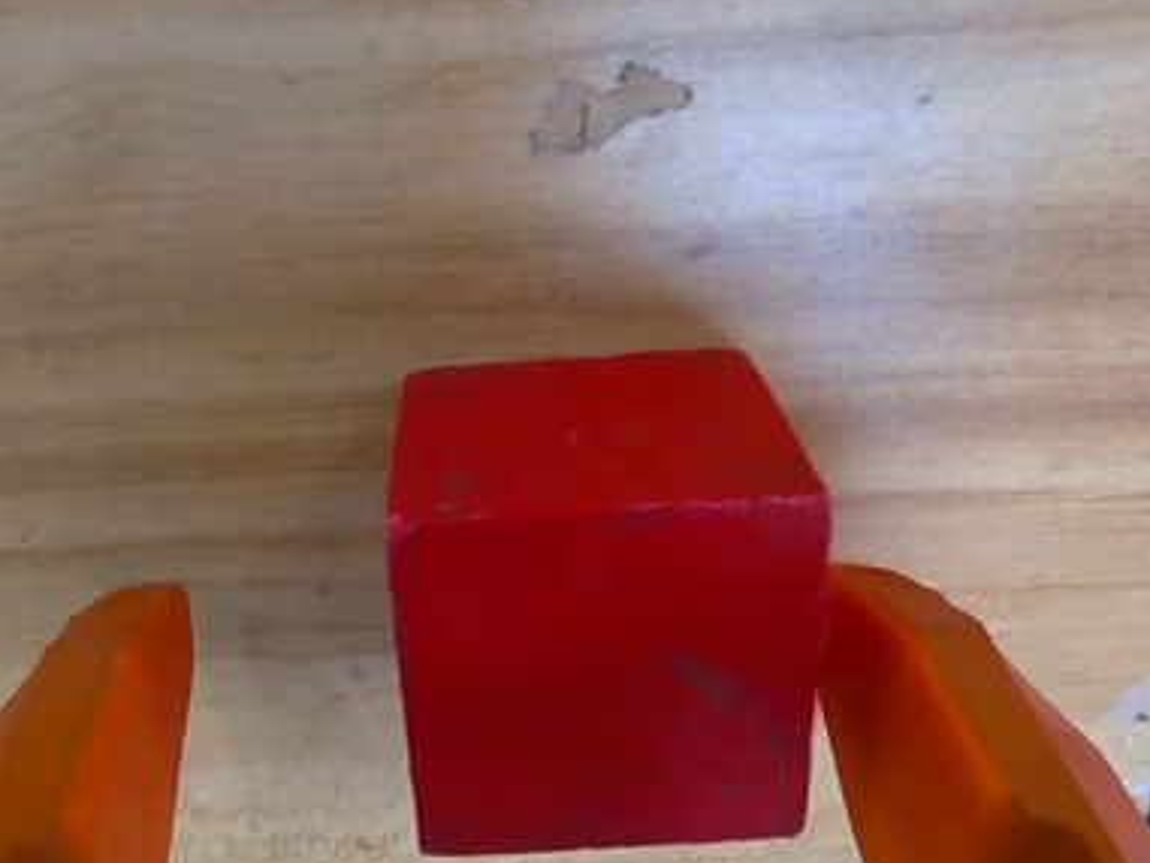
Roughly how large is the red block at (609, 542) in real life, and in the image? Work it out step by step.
Real span ≈ 5.3 cm
Opposite edges: (598, 360), (627, 842)
Span in the image = √((627 − 598)² + (842 − 360)²) = 483 px
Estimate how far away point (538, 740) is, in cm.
11.1
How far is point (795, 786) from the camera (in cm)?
11.4
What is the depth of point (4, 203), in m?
0.133
